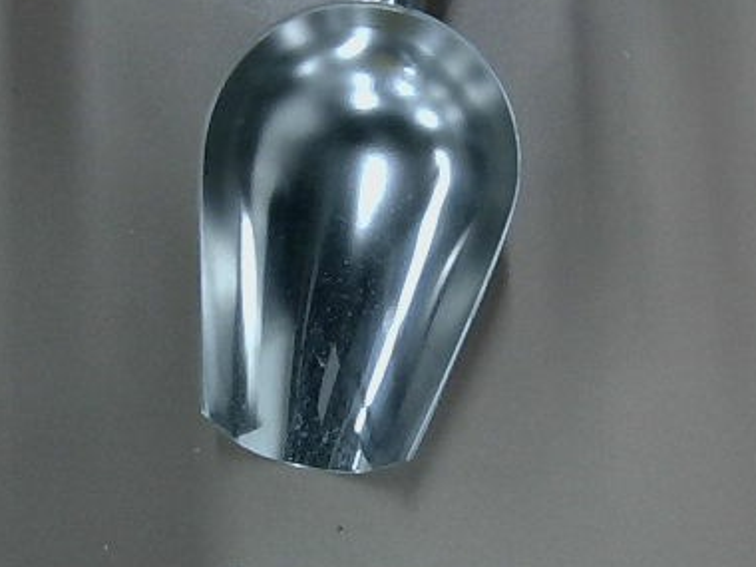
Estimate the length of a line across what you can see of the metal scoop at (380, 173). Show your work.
Physical size ≈ 9.6 cm
Endpoints: (203, 173), (518, 173)
Apparent size = 518 − 203 = 315 px
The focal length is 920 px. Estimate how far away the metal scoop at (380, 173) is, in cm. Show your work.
Depth = focal length × physical size ÷ apparent size = 920 × 9.6 ÷ 315 = 28.0 cm
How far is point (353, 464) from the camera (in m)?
0.30
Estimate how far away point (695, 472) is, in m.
0.32
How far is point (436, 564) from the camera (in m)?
0.32
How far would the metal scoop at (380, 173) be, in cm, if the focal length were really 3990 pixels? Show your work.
Depth = focal length × physical size ÷ apparent size = 3990 × 9.6 ÷ 315 = 121.6 cm
